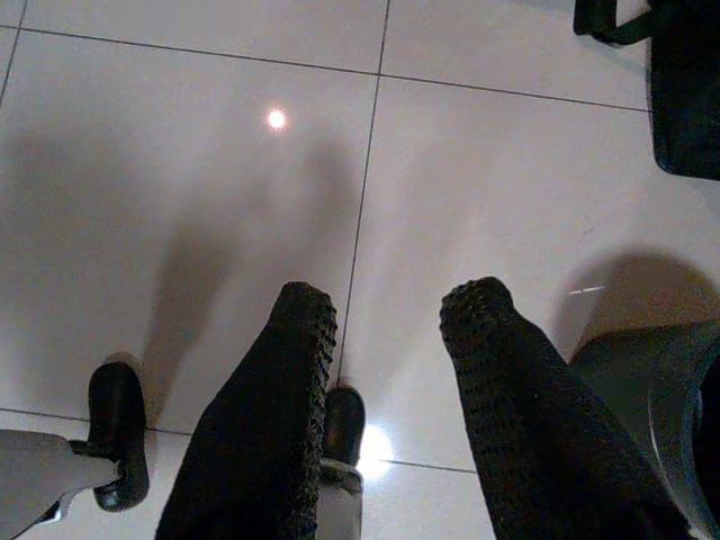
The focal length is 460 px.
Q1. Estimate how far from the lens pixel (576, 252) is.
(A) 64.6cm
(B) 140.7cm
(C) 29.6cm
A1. (A)

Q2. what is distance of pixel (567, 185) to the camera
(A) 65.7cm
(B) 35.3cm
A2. (A)

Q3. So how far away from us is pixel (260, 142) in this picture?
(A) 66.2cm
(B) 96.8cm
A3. (A)

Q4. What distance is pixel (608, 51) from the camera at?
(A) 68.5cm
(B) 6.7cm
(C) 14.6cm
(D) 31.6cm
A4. (A)

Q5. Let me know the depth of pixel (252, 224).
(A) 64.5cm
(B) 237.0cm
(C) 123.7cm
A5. (A)

